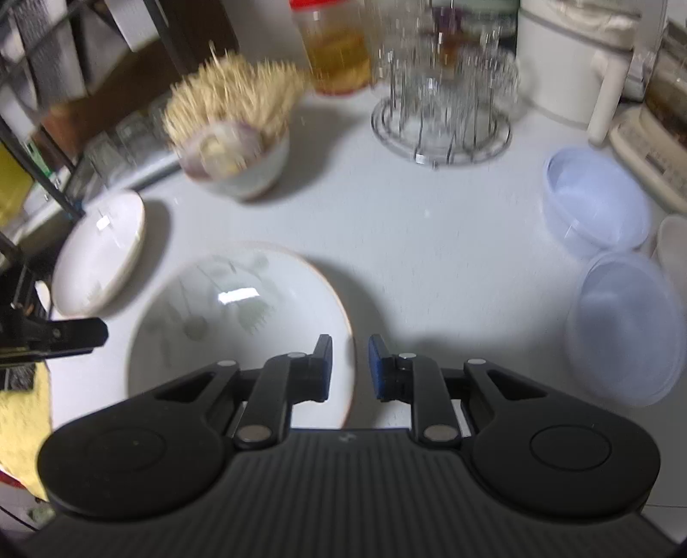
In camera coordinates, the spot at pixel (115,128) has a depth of 36.4 cm.
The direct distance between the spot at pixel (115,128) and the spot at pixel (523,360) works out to 58.8 cm.
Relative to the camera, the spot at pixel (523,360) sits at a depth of 20.0 cm.
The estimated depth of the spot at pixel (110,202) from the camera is 35.0 cm.
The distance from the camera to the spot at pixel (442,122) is 27.2 cm.
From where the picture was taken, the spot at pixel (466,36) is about 21.7 cm away.
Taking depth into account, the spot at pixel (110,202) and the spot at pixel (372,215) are 36.3 cm apart.
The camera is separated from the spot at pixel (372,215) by 29.1 cm.
